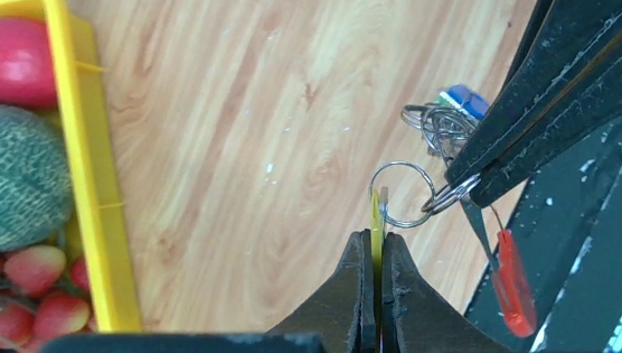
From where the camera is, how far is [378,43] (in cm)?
41.9

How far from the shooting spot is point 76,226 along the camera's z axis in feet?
1.591

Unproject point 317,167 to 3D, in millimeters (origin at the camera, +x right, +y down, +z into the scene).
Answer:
(7, -8, 437)

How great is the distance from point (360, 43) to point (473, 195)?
0.326 m

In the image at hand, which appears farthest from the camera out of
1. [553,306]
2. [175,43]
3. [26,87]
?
[175,43]

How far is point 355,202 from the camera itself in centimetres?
43.0

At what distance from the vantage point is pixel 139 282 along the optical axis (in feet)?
1.592

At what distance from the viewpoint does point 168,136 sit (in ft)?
1.546

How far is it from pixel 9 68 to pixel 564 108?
44.2 centimetres

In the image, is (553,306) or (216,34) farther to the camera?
(216,34)

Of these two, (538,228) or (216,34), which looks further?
(216,34)

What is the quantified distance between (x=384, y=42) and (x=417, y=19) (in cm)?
3.4

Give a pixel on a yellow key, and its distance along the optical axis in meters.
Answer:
(376, 214), 0.131 meters

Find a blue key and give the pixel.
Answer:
[464, 100]

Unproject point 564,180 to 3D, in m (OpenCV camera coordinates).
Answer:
(0.214, 0.004, 0.382)

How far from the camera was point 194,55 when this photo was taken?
1.514ft

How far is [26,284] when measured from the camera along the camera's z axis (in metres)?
0.424

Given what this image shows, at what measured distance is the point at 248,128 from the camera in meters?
0.451

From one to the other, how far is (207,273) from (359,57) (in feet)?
0.796

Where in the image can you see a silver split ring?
(403, 193)
